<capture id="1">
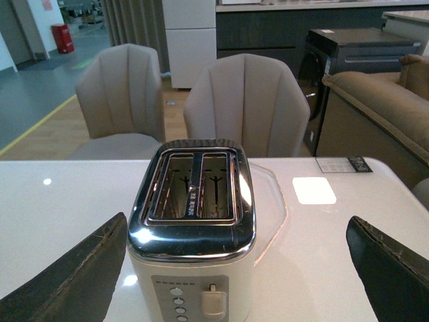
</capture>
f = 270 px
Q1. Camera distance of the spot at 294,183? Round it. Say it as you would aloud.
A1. Sixty-seven centimetres.

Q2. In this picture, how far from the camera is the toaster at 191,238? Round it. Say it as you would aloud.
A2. Twenty-eight centimetres.

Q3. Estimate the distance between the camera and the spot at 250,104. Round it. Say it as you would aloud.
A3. One hundred thirteen centimetres.

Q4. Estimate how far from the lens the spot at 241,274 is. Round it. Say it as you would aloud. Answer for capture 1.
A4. Thirty centimetres.

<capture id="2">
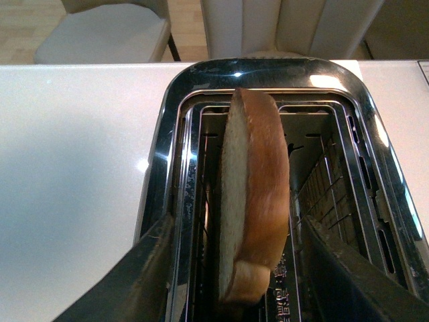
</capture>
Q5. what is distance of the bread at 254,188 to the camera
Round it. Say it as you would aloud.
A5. Ten centimetres.

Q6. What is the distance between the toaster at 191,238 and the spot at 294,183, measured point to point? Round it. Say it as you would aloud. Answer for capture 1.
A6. Forty-five centimetres.

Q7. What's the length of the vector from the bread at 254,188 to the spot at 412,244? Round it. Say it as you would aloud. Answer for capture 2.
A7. Nine centimetres.

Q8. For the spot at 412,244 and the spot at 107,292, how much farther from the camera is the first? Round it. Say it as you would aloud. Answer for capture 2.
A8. Seven centimetres.

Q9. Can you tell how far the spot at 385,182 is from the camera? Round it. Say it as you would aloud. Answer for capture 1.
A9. Sixty-seven centimetres.

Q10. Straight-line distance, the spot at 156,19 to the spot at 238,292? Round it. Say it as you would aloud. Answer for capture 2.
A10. One hundred thirteen centimetres.

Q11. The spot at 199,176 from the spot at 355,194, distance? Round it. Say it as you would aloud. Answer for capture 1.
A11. Forty-four centimetres.

